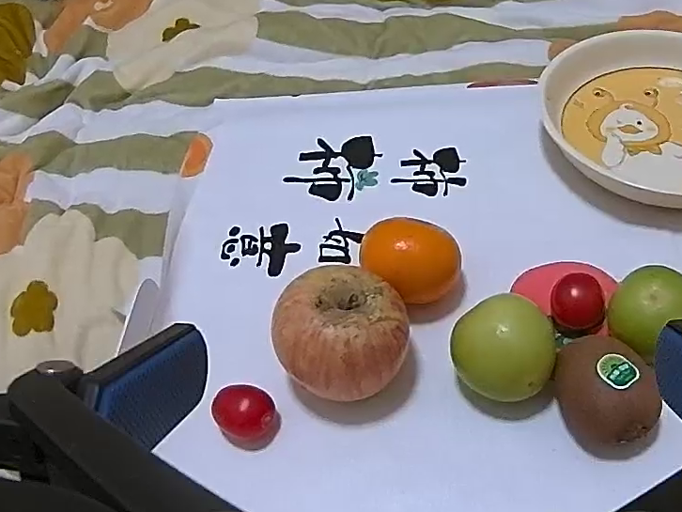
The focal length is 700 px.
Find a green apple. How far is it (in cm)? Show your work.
Location: (505, 337)
Opposite edges: (466, 310), (542, 386)
Span in the image = √((542 − 466)² + (386 − 310)²) = 107 px
Real span ≈ 5.5 cm
Depth = focal length × real span / span in the image = 700 × 5.5 / 107 = 36.0 cm
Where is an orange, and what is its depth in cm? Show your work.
Location: (417, 256)
Opposite edges: (374, 224), (451, 288)
Span in the image = √((451 − 374)² + (288 − 224)²) = 100 px
Real span ≈ 5.8 cm
Depth = focal length × real span / span in the image = 700 × 5.8 / 100 = 40.6 cm
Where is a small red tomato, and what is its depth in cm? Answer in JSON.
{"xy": [244, 413], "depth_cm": 34.6}
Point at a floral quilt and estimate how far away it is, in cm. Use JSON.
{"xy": [36, 113], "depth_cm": 94.3}
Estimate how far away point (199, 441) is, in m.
0.35
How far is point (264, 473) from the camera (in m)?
0.34
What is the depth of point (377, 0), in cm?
108.7
